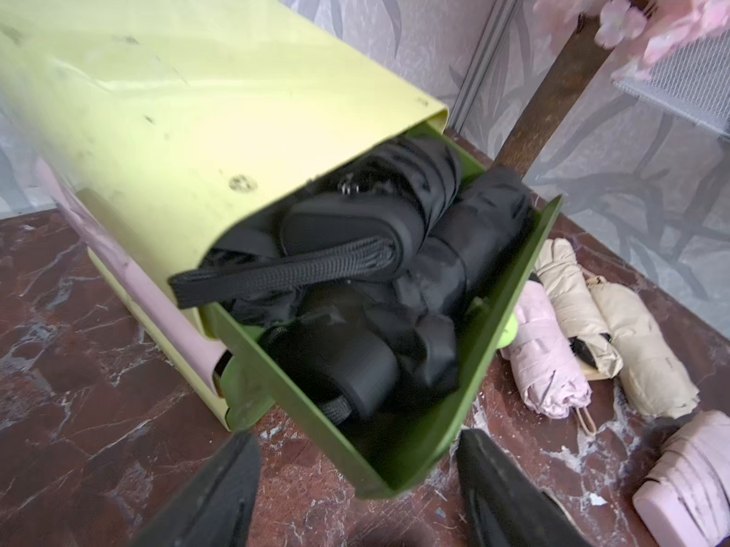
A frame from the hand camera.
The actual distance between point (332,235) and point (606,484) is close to 376 millimetres.
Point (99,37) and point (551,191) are 756 millimetres apart.
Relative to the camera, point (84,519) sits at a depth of 206 millimetres.
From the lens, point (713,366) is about 440 millimetres away.
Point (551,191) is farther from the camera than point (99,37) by 537 millimetres.
